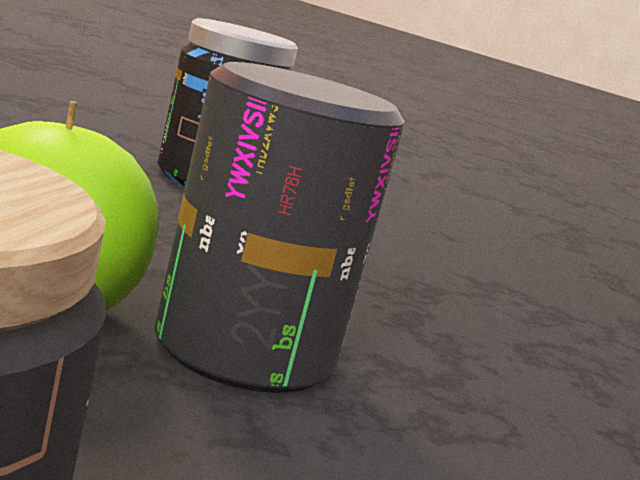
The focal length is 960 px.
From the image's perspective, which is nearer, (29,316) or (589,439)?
(29,316)

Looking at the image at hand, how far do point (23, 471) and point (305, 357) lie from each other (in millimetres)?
187

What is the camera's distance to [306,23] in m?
2.384

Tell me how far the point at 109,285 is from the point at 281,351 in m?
0.066

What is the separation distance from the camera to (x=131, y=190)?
345mm

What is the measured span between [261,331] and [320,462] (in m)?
0.053

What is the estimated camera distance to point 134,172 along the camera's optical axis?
353 mm

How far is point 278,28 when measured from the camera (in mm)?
2009

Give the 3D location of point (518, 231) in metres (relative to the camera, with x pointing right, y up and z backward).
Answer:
(0.150, 0.006, -0.725)

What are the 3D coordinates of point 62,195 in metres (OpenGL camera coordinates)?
(-0.052, 0.009, -0.193)

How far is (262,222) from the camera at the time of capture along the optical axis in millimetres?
331

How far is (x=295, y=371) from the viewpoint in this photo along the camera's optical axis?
0.352 meters

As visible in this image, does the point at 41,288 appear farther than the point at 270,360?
No

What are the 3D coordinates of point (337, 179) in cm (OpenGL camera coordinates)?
(0.6, 2.1, -33.0)

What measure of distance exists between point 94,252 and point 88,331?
1.5 cm

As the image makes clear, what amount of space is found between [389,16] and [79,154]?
3.064 m

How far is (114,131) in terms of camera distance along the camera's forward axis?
27.72 inches

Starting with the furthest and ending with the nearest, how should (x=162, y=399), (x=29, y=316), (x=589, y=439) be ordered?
(x=589, y=439) > (x=162, y=399) > (x=29, y=316)

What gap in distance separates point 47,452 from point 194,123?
1.400ft

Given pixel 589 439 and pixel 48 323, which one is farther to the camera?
pixel 589 439

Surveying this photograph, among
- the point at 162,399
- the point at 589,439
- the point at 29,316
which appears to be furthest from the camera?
the point at 589,439

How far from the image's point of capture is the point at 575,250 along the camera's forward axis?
712 millimetres

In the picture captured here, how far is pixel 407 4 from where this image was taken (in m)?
3.248
